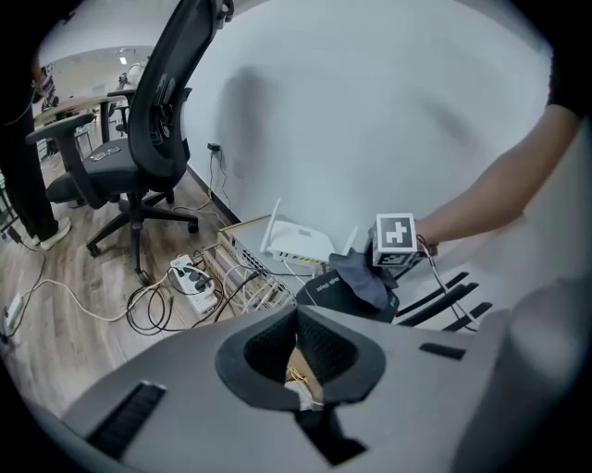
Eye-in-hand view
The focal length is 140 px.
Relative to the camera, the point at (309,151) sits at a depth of 16 in.
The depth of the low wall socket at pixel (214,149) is 26 in.
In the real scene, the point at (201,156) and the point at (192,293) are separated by 40 in, point to point.
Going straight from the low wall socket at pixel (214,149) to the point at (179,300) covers 32 in.
